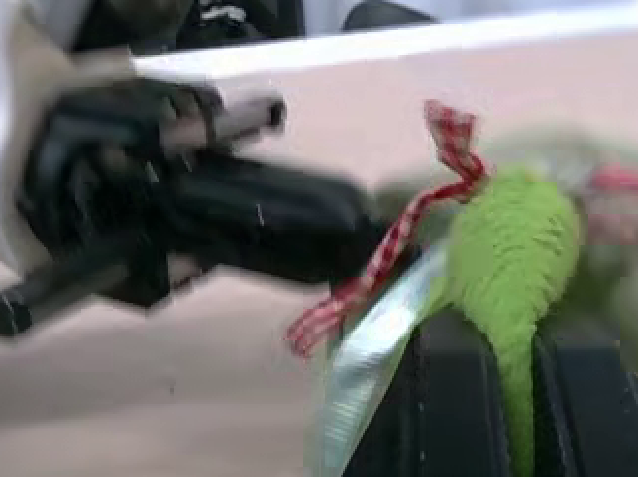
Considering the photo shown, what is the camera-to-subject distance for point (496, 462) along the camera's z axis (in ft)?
0.210

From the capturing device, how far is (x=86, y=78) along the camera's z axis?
22.5cm

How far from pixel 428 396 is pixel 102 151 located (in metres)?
0.166

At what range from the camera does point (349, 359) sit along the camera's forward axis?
0.119 m

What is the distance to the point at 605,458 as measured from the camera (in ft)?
0.210

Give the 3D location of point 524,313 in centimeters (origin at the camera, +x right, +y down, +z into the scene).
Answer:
(2.2, 0.8, 8.3)

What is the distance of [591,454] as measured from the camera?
64 millimetres

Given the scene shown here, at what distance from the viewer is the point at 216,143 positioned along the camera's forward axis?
23.7 centimetres

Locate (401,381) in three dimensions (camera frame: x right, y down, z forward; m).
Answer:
(0.008, 0.014, 0.076)

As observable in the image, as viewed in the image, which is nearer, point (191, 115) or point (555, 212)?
point (555, 212)

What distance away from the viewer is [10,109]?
0.216 meters

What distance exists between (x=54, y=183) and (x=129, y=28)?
0.046m

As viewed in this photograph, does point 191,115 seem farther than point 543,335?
Yes

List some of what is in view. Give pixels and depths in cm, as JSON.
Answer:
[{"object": "green plush keychain", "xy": [514, 248], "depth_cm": 9.2}]

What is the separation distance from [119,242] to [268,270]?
0.132 ft

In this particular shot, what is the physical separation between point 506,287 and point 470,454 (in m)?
0.026

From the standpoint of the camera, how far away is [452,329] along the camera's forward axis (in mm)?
81
